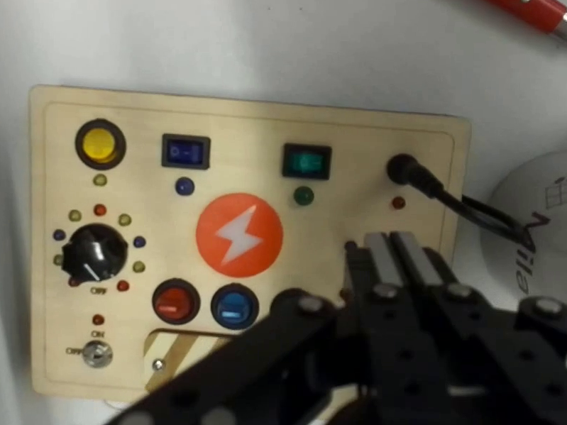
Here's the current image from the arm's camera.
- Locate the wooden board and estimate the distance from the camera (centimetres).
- 263,111, 22.5cm
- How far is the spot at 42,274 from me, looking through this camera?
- approximately 24.6cm
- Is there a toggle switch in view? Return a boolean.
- true
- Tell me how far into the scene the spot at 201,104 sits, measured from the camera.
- approximately 22.7cm
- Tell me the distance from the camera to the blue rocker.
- approximately 22.9cm
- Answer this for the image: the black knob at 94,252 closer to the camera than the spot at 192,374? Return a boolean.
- false
